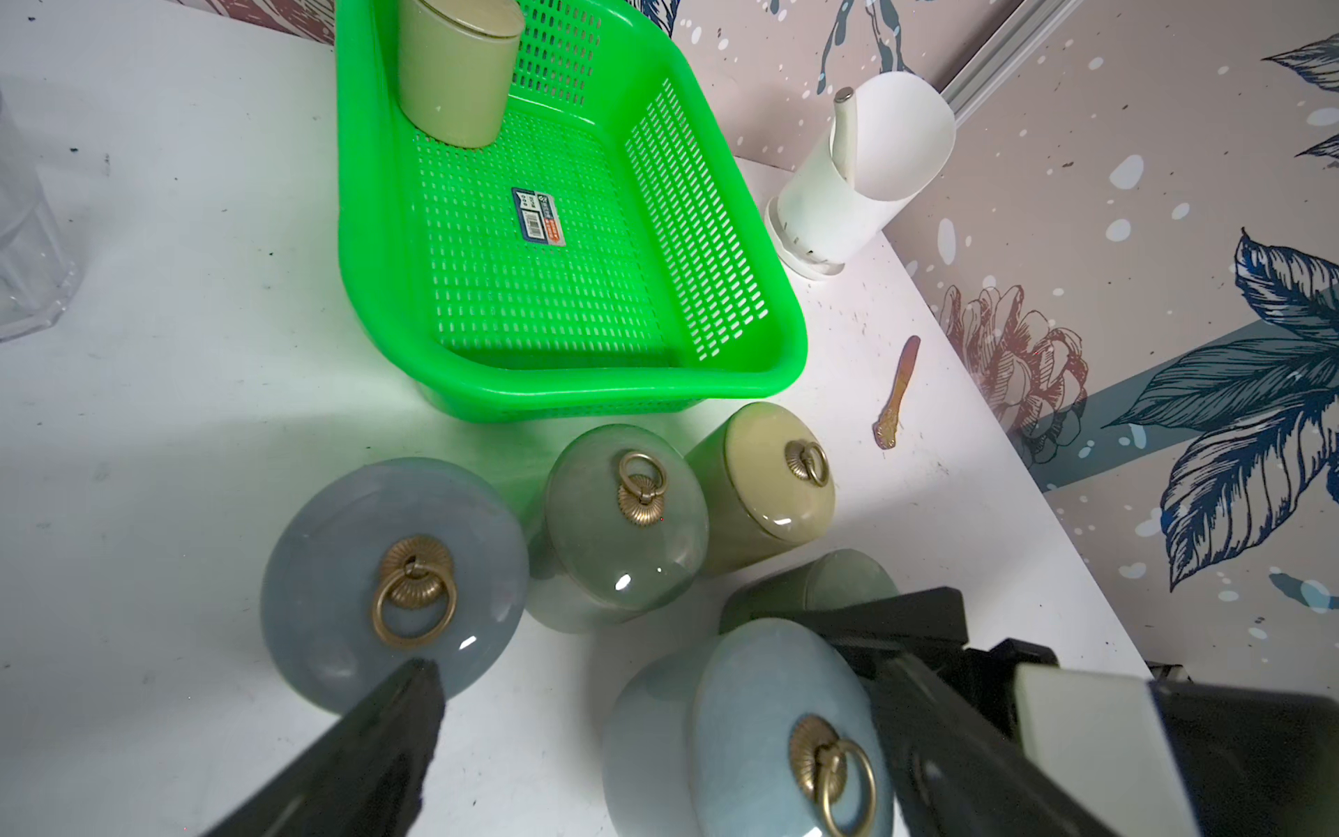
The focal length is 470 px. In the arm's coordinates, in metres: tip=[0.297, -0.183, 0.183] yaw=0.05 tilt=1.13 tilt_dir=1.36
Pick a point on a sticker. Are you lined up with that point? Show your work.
Sticker: at (538, 214)
Spot straight below the gripper: (489, 716)
Gap right in the picture: about -0.026 m, after correcting for the viewing angle (in raw pixels, the point is right of the landing spot)
Gap up in the picture: about 0.323 m
Picture right, in the arm's axes = (cos(yaw), sin(yaw)) = (cos(0.05), sin(0.05)) = (0.999, 0.050)
Picture up, in the arm's axes = (-sin(yaw), cos(yaw)) = (-0.050, 0.999)
Move = gap right * picture right + gap up * picture up = -0.026 * (0.999, 0.050) + 0.323 * (-0.050, 0.999) = (-0.042, 0.321) m
Goal = tip + move = (0.297, -0.183) + (-0.042, 0.321) = (0.255, 0.138) m
Length of the move = sqrt((-0.042)^2 + 0.321^2) = 0.324 m
Lined up (within 0.02 m)? 0.324 >= 0.02, so no
